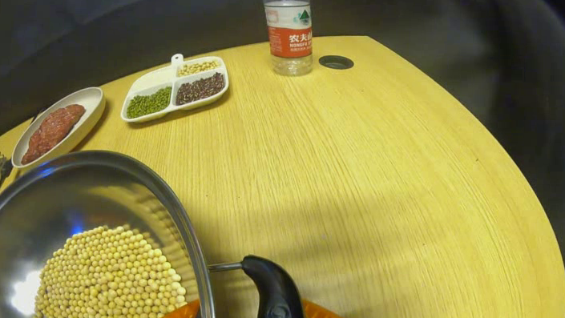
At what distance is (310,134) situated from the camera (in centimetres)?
24.4

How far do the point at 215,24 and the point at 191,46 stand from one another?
64 millimetres

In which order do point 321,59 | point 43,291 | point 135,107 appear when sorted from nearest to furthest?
point 43,291 → point 135,107 → point 321,59

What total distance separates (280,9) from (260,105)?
14.1cm

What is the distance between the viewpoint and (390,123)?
0.819ft

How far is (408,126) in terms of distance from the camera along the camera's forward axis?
0.809ft

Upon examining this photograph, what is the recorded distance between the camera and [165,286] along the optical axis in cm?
14.0

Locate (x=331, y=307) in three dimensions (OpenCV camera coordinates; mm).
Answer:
(34, 101, 131)

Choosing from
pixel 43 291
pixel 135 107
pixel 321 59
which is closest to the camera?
pixel 43 291

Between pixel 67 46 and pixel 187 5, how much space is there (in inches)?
9.45

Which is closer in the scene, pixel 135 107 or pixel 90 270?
pixel 90 270

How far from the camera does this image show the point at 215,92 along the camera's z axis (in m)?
0.29

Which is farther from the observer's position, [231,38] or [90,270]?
[231,38]

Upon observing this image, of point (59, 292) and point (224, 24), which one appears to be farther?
point (224, 24)

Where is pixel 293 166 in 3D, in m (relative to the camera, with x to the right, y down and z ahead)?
(0.010, 0.007, 0.217)

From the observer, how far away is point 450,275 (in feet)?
0.44

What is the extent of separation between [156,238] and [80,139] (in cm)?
22.6

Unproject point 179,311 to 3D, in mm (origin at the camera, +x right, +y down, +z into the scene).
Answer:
(-49, 85, 98)

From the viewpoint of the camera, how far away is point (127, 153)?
0.25 metres

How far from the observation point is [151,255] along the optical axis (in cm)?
15.8

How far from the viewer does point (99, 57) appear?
360 millimetres

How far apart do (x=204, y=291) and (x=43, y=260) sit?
0.639ft

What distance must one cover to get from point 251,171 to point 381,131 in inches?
5.29
